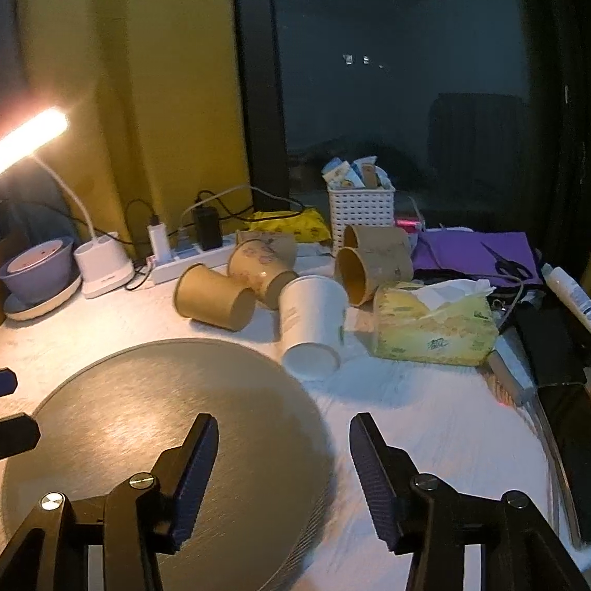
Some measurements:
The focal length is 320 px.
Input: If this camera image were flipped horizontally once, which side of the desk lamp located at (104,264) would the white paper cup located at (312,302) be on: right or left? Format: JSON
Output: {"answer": "left"}
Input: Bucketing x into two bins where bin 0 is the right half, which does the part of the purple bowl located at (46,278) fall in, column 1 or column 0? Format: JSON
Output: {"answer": "column 1"}
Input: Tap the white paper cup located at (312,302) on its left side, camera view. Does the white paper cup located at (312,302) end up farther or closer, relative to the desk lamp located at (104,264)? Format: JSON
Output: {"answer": "farther"}
